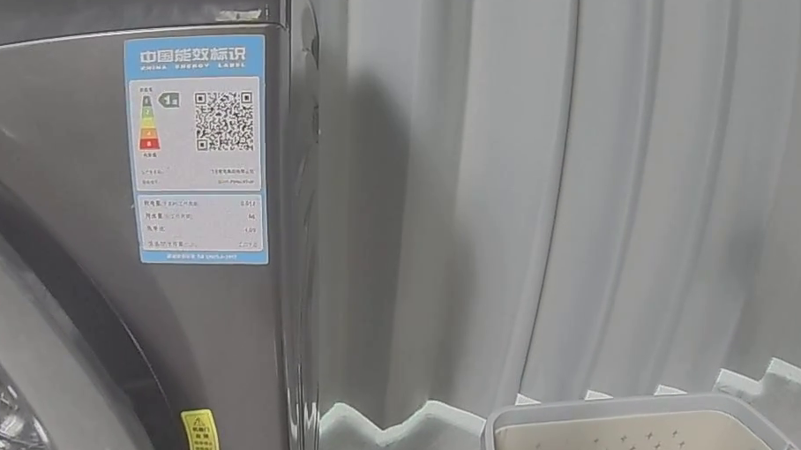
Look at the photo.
In the real world, how long is the label seen at [195, 88]? No need to be exact. Write numbers in words. Eleven centimetres
From this vantage point, how far off is the label seen at [195, 88]? No need to be exact. Write numbers in words. Twenty centimetres
